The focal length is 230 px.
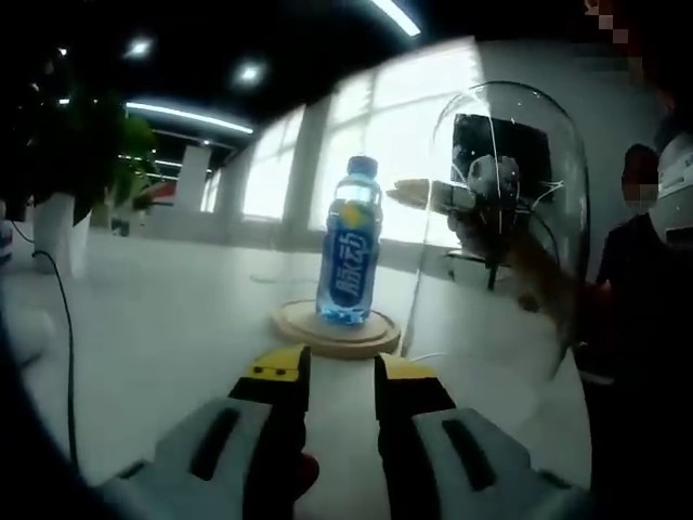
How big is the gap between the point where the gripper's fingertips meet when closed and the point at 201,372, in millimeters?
132

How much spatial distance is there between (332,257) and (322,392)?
15.2 cm

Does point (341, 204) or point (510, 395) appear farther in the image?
point (341, 204)

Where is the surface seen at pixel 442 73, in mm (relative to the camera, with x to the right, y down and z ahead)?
(740, -1472, 1335)

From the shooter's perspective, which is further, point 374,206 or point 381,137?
point 381,137

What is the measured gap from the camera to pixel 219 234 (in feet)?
3.249

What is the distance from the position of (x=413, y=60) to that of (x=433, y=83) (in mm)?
462

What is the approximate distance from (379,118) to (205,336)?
2.073m

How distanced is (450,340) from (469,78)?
184.9cm

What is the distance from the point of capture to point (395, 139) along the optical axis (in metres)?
1.659

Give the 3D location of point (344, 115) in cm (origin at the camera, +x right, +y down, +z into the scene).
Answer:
(-7.4, -143.7, 208.9)

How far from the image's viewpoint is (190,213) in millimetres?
879

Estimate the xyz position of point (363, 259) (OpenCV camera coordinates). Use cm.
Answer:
(1.3, 0.7, 26.4)

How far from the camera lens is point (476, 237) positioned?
29.0 centimetres

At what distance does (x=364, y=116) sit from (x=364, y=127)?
135 mm

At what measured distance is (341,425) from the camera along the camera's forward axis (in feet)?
0.402

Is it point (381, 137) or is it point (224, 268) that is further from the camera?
point (381, 137)

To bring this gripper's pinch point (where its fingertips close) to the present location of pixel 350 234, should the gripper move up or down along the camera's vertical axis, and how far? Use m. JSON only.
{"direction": "up", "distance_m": 0.071}

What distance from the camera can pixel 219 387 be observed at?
0.430ft

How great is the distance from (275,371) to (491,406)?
0.182 meters

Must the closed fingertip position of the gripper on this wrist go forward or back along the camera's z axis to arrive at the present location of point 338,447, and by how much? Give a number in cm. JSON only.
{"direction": "back", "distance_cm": 2.4}

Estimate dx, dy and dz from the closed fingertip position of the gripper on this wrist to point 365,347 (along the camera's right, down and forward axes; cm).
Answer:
(1.7, 4.9, 10.4)

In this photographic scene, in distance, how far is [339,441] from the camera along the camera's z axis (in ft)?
0.349

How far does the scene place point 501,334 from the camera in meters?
0.324

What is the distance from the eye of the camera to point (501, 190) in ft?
0.905

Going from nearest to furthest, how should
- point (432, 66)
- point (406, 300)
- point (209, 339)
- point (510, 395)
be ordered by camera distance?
point (510, 395), point (209, 339), point (406, 300), point (432, 66)

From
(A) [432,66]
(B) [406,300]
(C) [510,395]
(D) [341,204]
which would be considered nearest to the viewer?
(C) [510,395]
